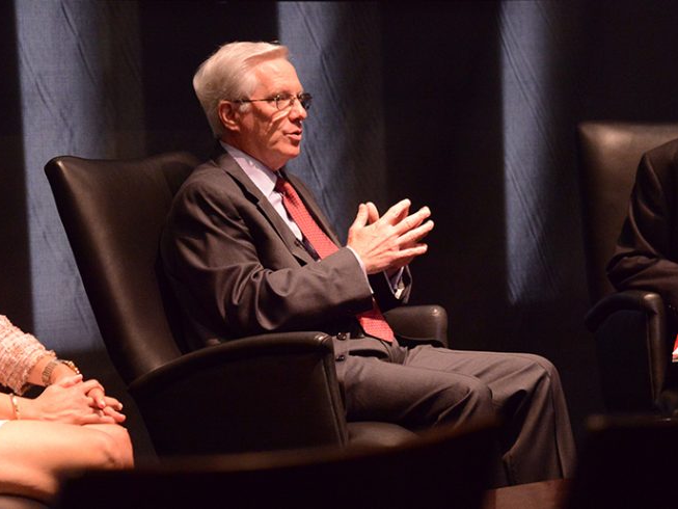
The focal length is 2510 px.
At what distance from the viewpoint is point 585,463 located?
7.47ft

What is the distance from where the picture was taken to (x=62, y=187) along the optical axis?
5.73m

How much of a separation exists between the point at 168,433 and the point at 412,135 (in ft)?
11.8

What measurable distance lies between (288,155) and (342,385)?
2.82ft

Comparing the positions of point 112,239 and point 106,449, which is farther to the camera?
point 112,239

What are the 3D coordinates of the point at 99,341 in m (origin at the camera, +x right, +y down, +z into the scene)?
(-0.75, 0.27, 7.89)

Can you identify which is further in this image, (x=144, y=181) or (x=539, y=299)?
(x=539, y=299)

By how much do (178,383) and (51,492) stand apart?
3.09 feet

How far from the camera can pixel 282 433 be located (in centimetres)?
529

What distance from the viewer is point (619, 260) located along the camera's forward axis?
688cm

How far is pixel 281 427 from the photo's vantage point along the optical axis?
17.4 ft

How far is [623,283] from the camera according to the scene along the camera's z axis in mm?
6813

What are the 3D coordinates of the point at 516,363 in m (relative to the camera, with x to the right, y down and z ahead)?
(0.44, 0.27, 6.21)

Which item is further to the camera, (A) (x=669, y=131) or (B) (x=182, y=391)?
(A) (x=669, y=131)

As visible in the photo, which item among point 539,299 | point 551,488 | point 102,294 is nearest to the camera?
point 551,488

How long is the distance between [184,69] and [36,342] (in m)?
2.69

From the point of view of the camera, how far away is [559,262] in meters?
9.45

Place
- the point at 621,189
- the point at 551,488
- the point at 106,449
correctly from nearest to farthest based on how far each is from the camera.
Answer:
the point at 551,488
the point at 106,449
the point at 621,189

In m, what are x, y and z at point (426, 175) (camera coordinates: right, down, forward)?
(0.31, -0.28, 8.96)

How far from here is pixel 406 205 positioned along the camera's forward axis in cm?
613

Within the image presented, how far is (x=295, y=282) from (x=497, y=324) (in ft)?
11.8

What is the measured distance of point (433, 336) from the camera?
655cm

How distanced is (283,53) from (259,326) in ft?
3.41
